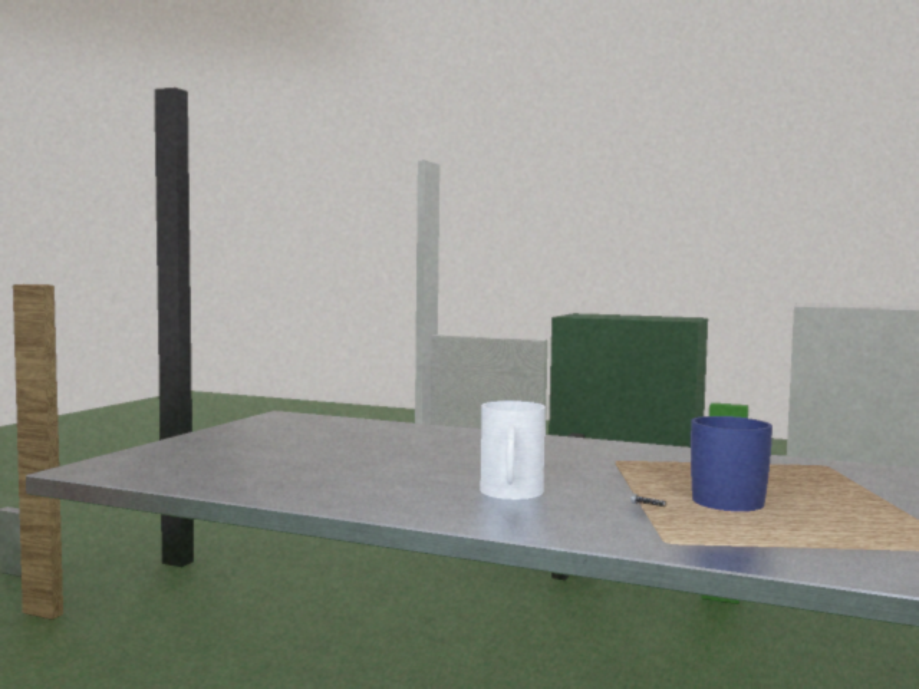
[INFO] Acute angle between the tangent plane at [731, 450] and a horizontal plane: 89°
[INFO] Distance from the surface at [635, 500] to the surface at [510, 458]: 16.3 centimetres
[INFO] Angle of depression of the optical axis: 5°
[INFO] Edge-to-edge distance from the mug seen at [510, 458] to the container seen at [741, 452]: 18.2 centimetres
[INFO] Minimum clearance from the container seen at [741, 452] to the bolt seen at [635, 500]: 4.7 centimetres
